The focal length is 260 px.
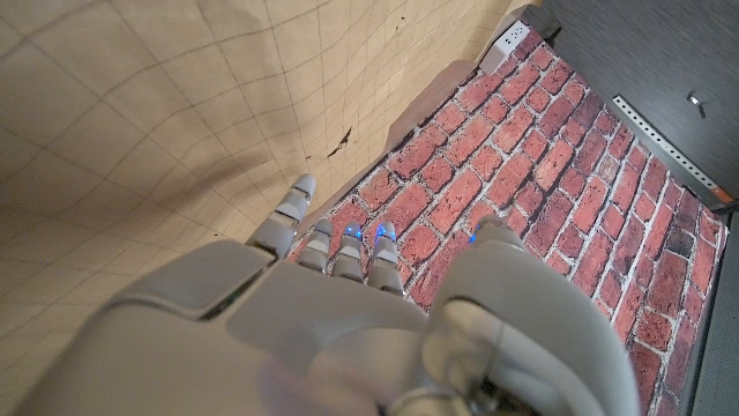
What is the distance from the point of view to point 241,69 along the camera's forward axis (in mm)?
134

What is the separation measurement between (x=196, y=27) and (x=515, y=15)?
0.810 meters

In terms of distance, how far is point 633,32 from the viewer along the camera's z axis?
1356 mm

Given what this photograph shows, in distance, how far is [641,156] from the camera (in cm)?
79.8

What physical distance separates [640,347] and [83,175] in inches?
36.91

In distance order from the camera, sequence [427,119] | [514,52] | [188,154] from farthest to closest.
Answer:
[514,52] → [427,119] → [188,154]

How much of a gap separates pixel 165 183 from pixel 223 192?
2.06 inches

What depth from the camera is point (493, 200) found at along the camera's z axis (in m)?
0.616

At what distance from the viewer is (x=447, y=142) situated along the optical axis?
63.9cm

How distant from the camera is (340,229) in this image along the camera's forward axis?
0.512m

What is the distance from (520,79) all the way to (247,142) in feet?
2.827

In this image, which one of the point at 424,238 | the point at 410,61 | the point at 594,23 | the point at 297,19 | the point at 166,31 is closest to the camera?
the point at 166,31

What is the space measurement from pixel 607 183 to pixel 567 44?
1.332 meters

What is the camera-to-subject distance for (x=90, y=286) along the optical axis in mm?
162

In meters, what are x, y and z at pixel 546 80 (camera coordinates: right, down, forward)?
(0.535, -0.391, 0.794)

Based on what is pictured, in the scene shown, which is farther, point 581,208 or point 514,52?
point 514,52

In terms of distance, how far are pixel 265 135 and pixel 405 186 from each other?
1.378 ft

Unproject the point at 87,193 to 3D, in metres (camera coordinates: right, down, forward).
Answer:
(-0.134, -0.010, 0.119)

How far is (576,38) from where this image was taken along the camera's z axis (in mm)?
1524

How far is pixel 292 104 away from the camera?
16.9cm

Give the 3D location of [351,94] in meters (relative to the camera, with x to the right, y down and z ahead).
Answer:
(-0.020, -0.099, 0.224)

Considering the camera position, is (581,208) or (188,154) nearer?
(188,154)

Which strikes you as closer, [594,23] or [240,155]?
[240,155]
